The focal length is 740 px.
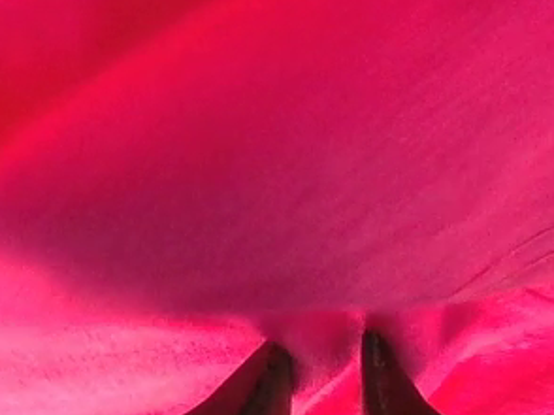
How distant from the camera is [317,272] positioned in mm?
125

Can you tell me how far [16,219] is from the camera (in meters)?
0.11

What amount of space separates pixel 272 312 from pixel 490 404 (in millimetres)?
62

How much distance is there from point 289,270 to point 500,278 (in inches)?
1.58

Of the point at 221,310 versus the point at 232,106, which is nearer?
the point at 232,106

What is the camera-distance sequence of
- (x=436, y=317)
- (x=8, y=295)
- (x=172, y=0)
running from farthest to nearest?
(x=436, y=317) → (x=8, y=295) → (x=172, y=0)

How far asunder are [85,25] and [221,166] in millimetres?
26

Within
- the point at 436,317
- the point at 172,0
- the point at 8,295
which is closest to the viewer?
the point at 172,0

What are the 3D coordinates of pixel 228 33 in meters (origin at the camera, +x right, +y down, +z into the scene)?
(-0.006, -0.022, 0.096)

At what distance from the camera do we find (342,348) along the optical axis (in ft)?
0.46

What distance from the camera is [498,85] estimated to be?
0.342ft

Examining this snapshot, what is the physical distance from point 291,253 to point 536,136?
0.04m

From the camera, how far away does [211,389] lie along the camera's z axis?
14.2 cm

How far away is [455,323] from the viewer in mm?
142

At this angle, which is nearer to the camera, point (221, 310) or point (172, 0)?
point (172, 0)

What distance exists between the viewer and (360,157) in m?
0.11

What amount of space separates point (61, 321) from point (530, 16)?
0.09m

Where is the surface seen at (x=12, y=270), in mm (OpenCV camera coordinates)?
(-39, 10, 113)

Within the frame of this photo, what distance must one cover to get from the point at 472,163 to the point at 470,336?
0.158 ft

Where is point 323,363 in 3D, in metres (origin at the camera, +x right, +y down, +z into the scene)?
(0.009, 0.030, 0.143)

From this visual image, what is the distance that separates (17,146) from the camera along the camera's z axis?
0.336 feet

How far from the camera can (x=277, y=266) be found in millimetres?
122
